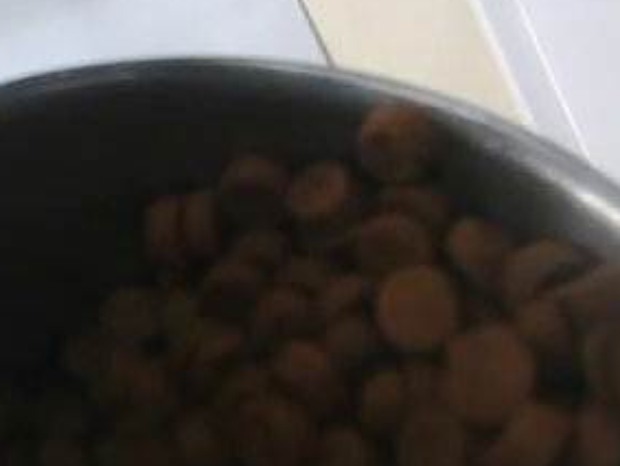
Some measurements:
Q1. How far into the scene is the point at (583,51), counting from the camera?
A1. ~40.2 cm

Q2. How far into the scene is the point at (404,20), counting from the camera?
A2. ~49.6 cm

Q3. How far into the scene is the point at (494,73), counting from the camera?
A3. ~45.4 cm

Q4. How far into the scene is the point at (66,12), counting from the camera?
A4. ~52.6 cm

